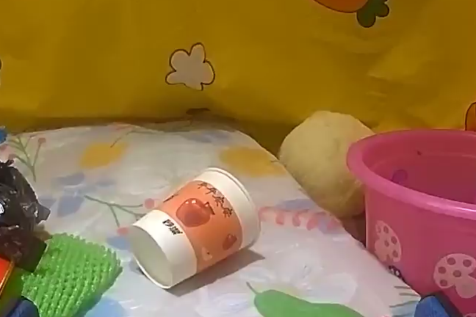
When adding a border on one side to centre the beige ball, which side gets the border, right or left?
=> right
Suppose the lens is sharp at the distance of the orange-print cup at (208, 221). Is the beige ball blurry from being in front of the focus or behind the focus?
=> behind the focus
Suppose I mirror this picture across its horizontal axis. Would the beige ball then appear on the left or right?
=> right
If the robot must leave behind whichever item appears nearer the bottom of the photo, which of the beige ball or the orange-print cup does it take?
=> the beige ball
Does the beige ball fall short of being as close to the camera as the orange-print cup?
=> yes
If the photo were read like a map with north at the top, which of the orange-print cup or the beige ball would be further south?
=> the orange-print cup
